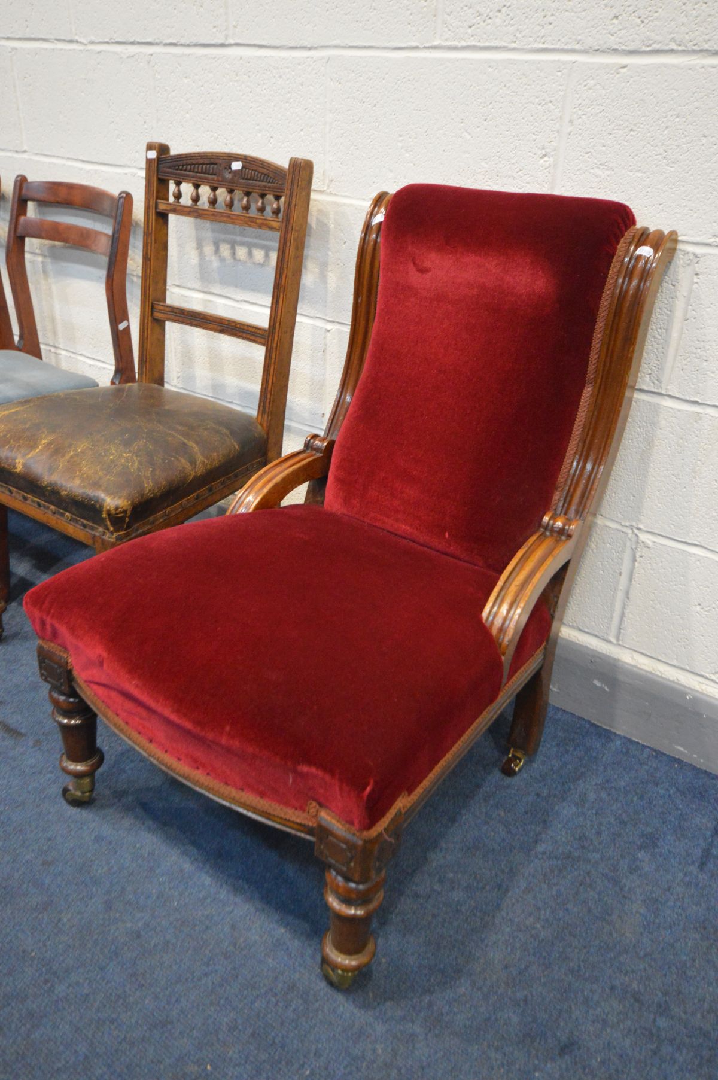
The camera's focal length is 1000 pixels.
Question: In the real world, how wide is the scrolled wooden arm near (527, 582)? Tell me briefly.
Answer: Around 6 centimeters, I'd say.

Question: Please tell me how long the red velvet seat cushion near (284, 653) is. Tell me briefly.
Answer: Best guess, 61 centimeters.

Question: What is the longest measurement of the red velvet upholstered backrest near (474, 366)? Answer in a sentence.
Answer: It measures roughly 55 centimeters.

